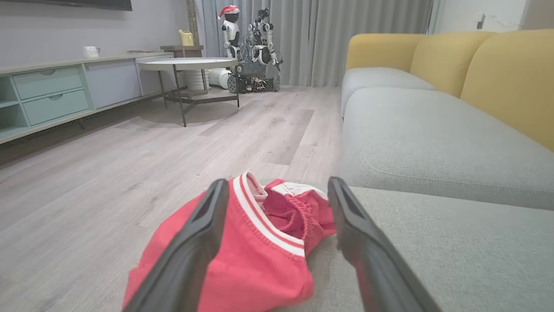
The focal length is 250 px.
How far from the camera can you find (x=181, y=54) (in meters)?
2.660

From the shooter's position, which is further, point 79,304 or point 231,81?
point 231,81

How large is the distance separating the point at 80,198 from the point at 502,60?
1908mm

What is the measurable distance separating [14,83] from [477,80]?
244.1 centimetres

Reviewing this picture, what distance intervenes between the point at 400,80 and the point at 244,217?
188.3cm

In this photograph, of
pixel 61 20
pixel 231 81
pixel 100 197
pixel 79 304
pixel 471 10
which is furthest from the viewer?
pixel 231 81

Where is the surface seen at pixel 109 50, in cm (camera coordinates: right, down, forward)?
(-153.1, -97.2, 227.4)

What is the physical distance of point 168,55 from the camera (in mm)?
2530

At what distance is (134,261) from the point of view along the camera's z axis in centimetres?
74.9

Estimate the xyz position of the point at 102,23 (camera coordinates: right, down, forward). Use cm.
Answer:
(-152.5, -116.3, 216.3)

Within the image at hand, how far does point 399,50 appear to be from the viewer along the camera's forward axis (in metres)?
2.504

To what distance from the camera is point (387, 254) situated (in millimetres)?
65

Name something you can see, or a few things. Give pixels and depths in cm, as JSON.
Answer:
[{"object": "grey curtain", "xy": [357, 20], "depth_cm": 330.0}]

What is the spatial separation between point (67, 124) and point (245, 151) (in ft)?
5.370

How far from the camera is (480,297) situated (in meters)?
0.237

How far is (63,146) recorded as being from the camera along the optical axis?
159.8cm

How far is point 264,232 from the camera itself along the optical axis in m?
0.235
